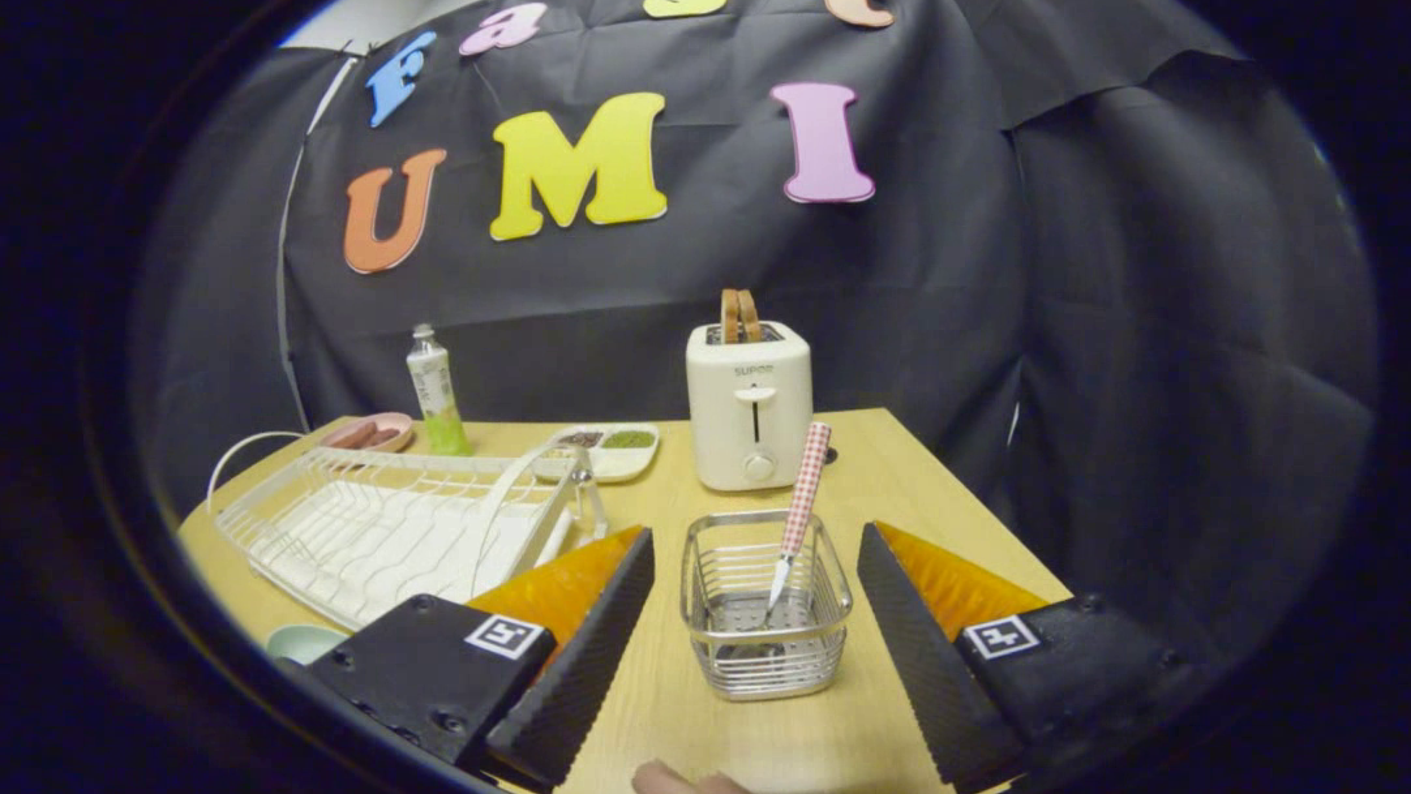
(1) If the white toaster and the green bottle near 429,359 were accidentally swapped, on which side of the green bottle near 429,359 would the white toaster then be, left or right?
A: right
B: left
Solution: B: left
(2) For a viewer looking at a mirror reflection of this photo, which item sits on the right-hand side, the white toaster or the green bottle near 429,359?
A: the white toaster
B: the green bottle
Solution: B: the green bottle
